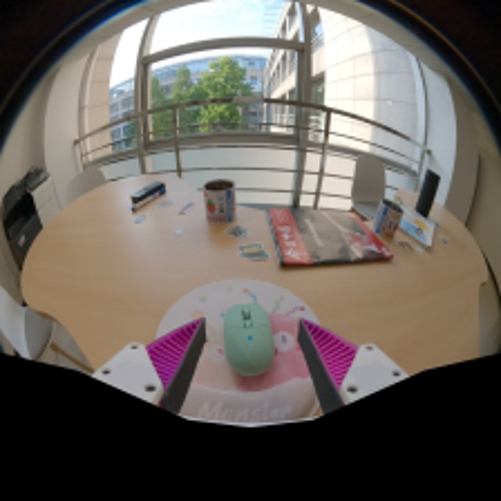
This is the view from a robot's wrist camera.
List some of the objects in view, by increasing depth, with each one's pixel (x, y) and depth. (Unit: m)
1. mint green computer mouse: [249, 338]; 0.196 m
2. sticker: [251, 249]; 0.386 m
3. red and black magazine: [303, 235]; 0.413 m
4. sticker: [240, 231]; 0.434 m
5. white chair: [367, 193]; 1.260 m

